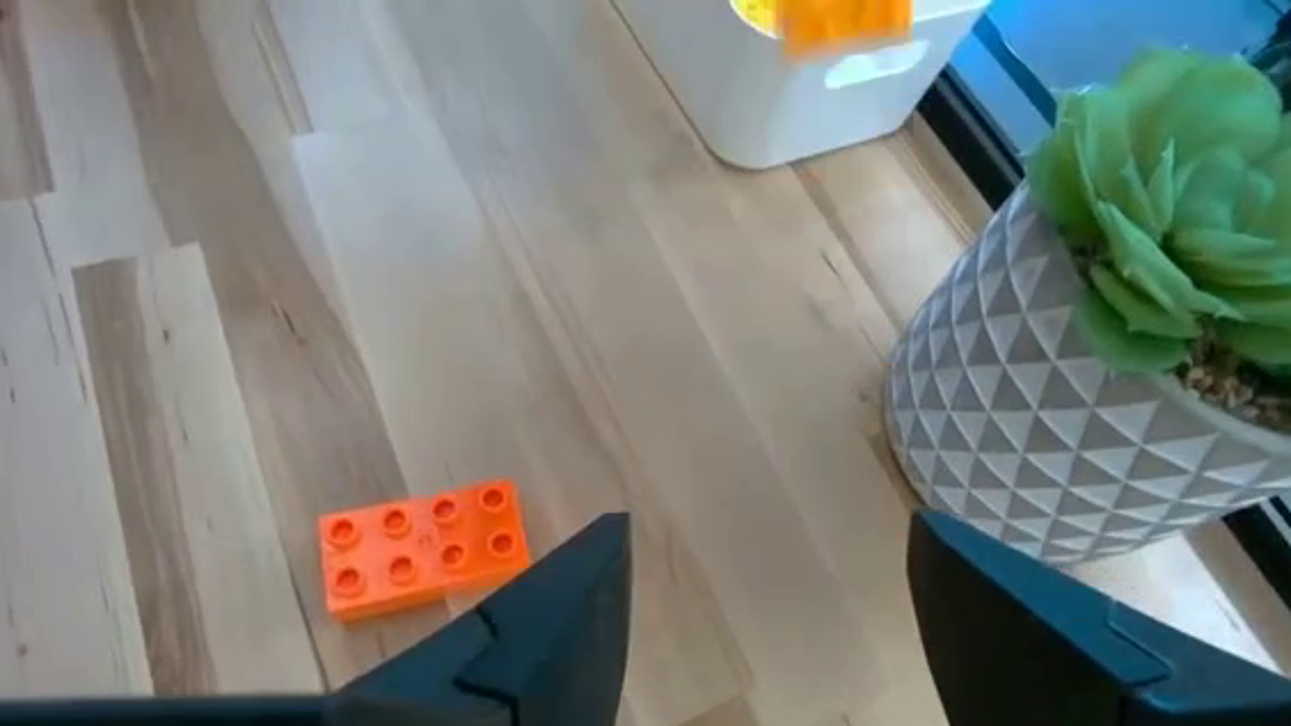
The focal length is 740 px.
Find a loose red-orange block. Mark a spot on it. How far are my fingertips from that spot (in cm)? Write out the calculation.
Where the fingertips would meet: at (778, 540), depth ≈ 10.9 cm
Loose red-orange block: at (426, 546), depth ≈ 24.3 cm
Ahead = object depth - fingertip depth = 24.3 - 10.9 = 13.4 cm
Right of the fingertips ≈ -10.3 cm
Down from the fingertips ≈ 2.5 cm
Distance = sqrt(ahead^2 + right^2 + down^2) = sqrt(13.4^2 + (-10.3)^2 + 2.5^2) = 17.1 cm
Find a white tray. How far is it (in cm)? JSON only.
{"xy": [820, 67], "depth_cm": 32.1}
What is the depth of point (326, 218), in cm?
31.5
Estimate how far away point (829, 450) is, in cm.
31.5
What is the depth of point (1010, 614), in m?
0.077
